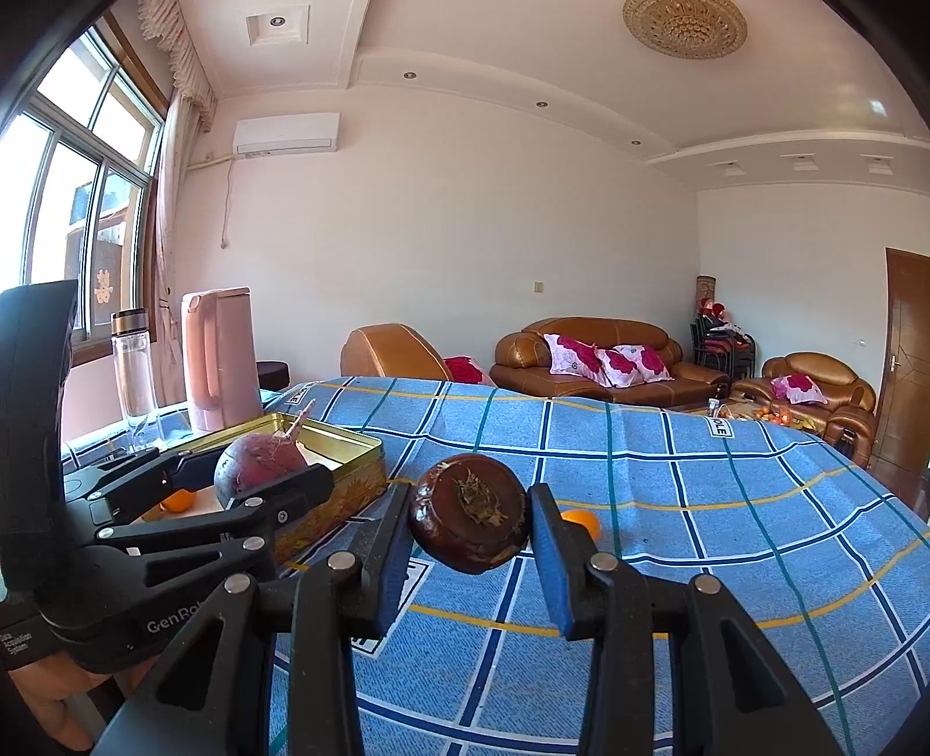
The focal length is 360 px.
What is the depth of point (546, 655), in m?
0.161
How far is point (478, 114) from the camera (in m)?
2.305
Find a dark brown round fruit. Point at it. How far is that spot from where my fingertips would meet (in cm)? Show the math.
Where the fingertips would meet: pixel (472, 498), depth ≈ 12.9 cm
Dark brown round fruit: pixel (469, 522), depth ≈ 10.1 cm
Forward = object depth - fingertip depth = 10.1 - 12.9 = -2.8 cm
Right of the fingertips ≈ -0.1 cm
Down from the fingertips ≈ -0.1 cm
Distance = sqrt(forward^2 + right^2 + down^2) = sqrt((-2.8)^2 + (-0.1)^2 + (-0.1)^2) = 2.8 cm
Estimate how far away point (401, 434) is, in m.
0.442
